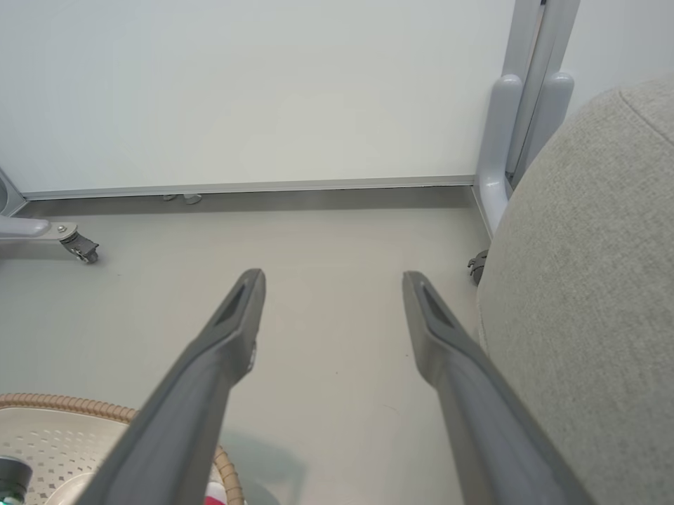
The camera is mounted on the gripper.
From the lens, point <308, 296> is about 51.9 cm away.
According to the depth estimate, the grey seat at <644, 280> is 14.0 cm from the camera.
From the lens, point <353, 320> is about 48.1 cm away.
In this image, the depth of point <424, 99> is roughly 50.5 cm.
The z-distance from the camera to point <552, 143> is 24.7 cm.
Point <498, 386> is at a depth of 7.1 cm.
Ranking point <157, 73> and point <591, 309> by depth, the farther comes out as point <157, 73>.
